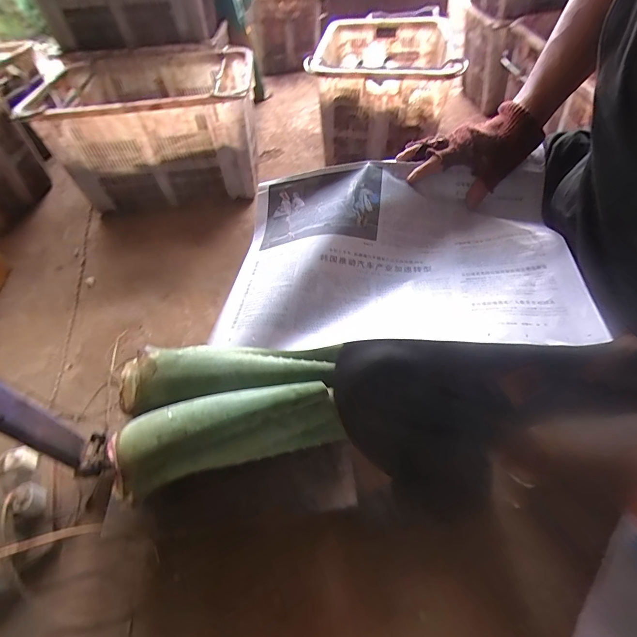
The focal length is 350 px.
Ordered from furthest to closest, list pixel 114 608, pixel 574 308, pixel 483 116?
pixel 483 116, pixel 114 608, pixel 574 308

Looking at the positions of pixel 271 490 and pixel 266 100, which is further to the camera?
pixel 266 100

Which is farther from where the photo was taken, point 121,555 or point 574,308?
point 121,555

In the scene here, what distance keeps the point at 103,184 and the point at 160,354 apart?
0.987 meters

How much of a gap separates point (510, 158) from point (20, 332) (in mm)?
1284

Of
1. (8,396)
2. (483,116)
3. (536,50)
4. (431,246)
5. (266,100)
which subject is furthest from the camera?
(266,100)

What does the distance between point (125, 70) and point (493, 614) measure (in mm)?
2167

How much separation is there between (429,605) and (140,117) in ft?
4.561

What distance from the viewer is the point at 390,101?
117.3 centimetres

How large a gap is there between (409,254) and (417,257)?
0.42 inches

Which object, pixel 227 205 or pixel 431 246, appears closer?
pixel 431 246

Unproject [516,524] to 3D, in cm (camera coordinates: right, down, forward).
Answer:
(34.6, 35.9, 60.3)

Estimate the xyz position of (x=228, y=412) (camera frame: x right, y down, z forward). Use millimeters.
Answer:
(-139, 145, 534)

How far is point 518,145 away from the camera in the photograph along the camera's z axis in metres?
0.412

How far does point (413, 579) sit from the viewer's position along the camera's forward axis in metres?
0.576

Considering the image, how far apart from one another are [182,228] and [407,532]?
120.6 centimetres

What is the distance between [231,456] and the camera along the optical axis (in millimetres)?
530

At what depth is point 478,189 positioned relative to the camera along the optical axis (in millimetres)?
438

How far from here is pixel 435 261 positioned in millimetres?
413

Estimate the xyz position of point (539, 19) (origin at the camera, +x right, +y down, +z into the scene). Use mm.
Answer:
(834, -1128, 1302)

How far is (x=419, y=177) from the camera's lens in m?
0.446

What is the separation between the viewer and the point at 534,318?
32.3 centimetres

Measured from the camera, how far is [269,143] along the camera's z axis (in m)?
1.661
